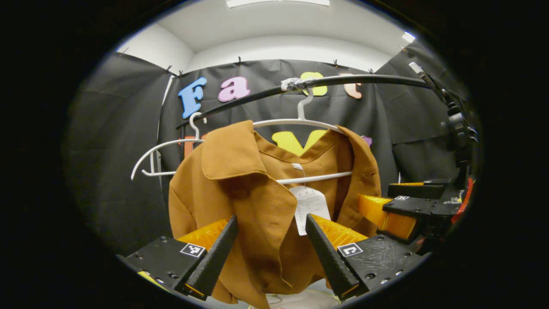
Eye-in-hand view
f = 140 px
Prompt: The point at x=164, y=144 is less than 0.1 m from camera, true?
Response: No.

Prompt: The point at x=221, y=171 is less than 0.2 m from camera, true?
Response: Yes.

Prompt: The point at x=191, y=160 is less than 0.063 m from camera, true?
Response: No.

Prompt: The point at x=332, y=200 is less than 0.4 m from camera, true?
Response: Yes.

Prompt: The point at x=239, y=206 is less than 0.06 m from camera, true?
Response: No.

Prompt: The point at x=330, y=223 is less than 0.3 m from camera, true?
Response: Yes.

